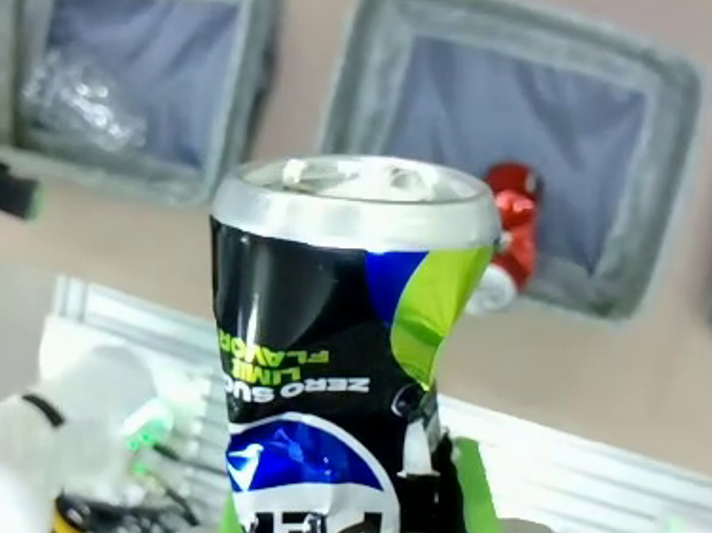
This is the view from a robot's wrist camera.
Between pixel (447, 471) and pixel (21, 203), the nearer to the camera turns out to be pixel (447, 471).
The camera is separated from pixel (42, 310) by 175.3 centimetres.
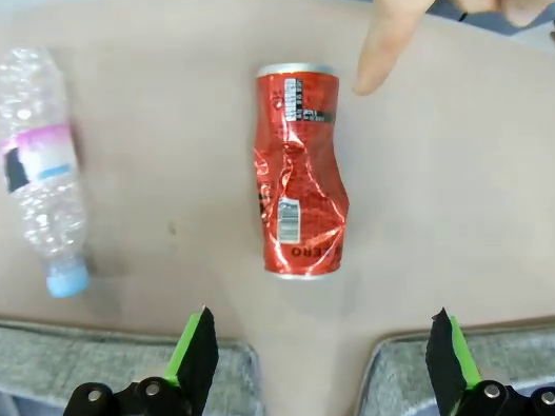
Between pixel (16, 197) and pixel (183, 257), the nearer to the camera turns out to be pixel (16, 197).
The camera is separated from the red can at (299, 171) by 21.7 centimetres.
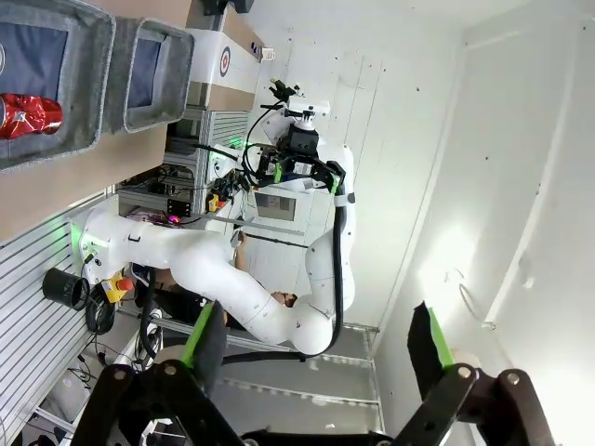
Between pixel (363, 90) and the red can at (29, 113), the nearer to the camera turns out to be the red can at (29, 113).
The camera is separated from pixel (137, 340) by 100.5 centimetres.
